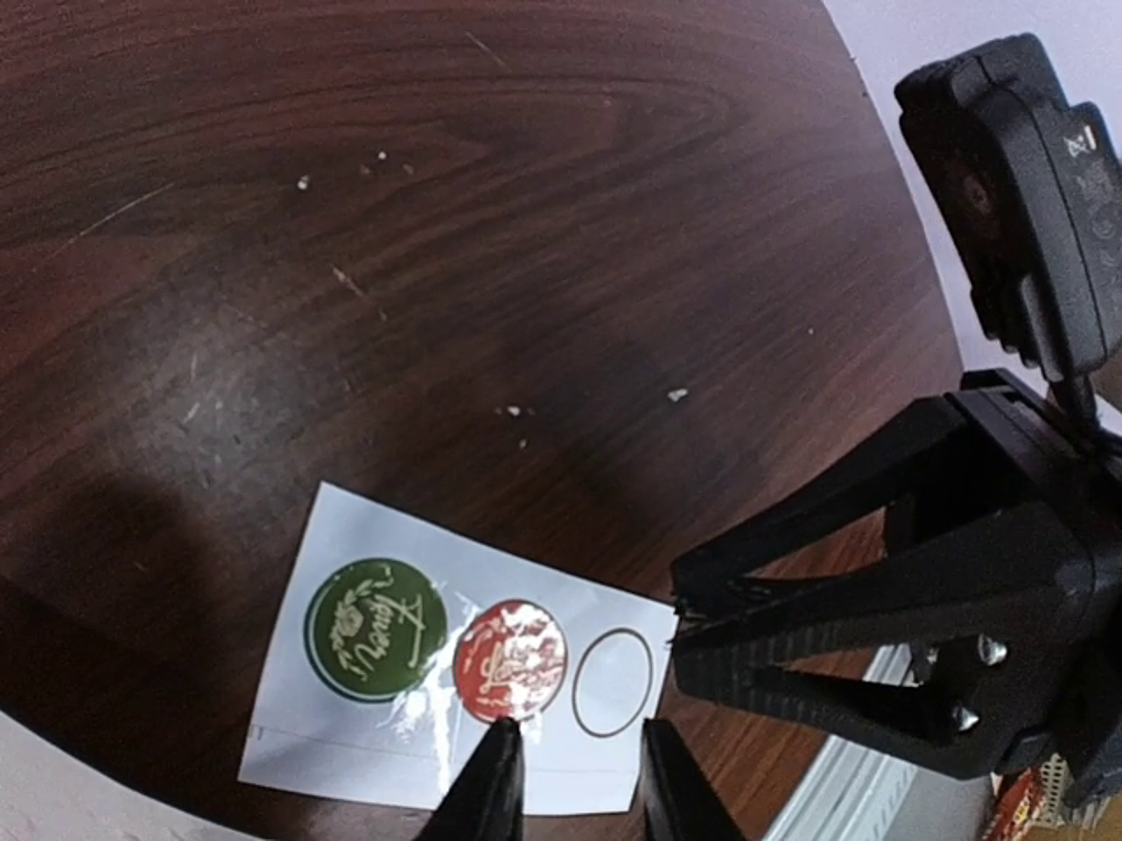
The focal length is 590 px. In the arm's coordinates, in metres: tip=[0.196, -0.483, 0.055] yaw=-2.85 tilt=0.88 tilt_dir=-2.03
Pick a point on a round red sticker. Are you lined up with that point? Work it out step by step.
Round red sticker: at (512, 657)
Going straight down, the gripper lands at: (458, 689)
Error right in the image ≈ 0.016 m
Error up in the image ≈ 0.007 m
Image right, in the arm's axes = (cos(yaw), sin(yaw)) = (cos(-2.85), sin(-2.85)) = (-0.958, -0.287)
Image up, in the arm's axes = (-sin(yaw), cos(yaw)) = (0.287, -0.958)
Move = error right × image right + error up × image up = 0.016 × (-0.958, -0.287) + 0.007 × (0.287, -0.958) = (-0.013, -0.011) m
New position = tip + move = (0.196, -0.483) + (-0.013, -0.011) = (0.183, -0.494) m
Length of the move = √((-0.013)² + (-0.011)²) = 0.017 m
Lined up (within 0.02 m)? 0.017 < 0.02, so yes
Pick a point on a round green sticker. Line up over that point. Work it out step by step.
Round green sticker: at (376, 629)
Going straight down, the gripper lands at: (458, 689)
Error right in the image ≈ -0.020 m
Error up in the image ≈ 0.016 m
Image right, in the arm's axes = (cos(yaw), sin(yaw)) = (cos(-2.85), sin(-2.85)) = (-0.958, -0.287)
Image up, in the arm's axes = (-sin(yaw), cos(yaw)) = (0.287, -0.958)
Move = error right × image right + error up × image up = -0.020 × (-0.958, -0.287) + 0.016 × (0.287, -0.958) = (0.024, -0.010) m
New position = tip + move = (0.196, -0.483) + (0.024, -0.010) = (0.220, -0.493) m
Length of the move = √(0.024² + (-0.010)²) = 0.026 m
Lined up already (within 0.02 m)? 0.026 ≥ 0.02, so no
